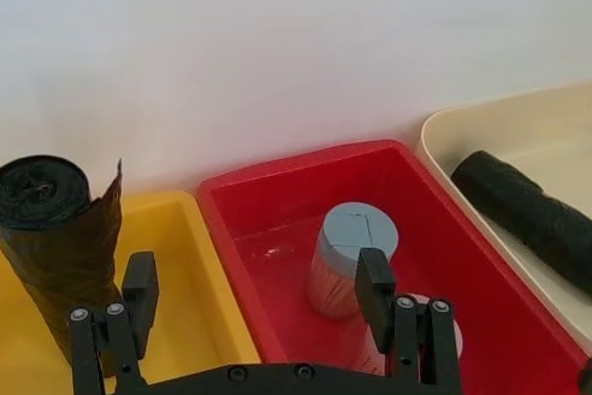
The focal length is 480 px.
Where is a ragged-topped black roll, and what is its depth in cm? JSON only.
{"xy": [54, 234], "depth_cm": 20.0}
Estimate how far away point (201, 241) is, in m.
0.320
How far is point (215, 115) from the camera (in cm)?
33.3
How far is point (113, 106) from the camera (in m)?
0.294
